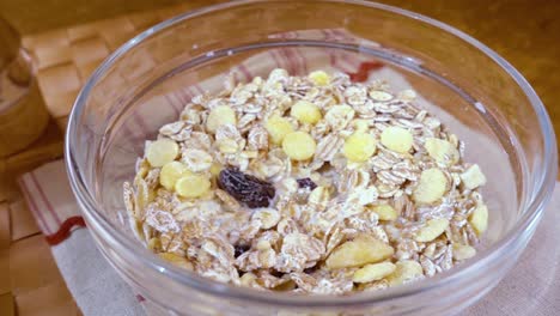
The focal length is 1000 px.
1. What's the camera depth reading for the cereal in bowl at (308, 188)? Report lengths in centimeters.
31.3 cm
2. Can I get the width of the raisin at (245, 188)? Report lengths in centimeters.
0.9 cm
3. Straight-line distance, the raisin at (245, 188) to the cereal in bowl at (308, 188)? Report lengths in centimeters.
2.0 cm
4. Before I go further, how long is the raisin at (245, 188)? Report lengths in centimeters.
1.7 cm
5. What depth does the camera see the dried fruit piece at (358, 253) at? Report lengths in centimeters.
28.5 cm
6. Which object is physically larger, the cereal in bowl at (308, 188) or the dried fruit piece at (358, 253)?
the cereal in bowl
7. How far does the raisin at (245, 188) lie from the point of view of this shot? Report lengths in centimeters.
30.6 cm
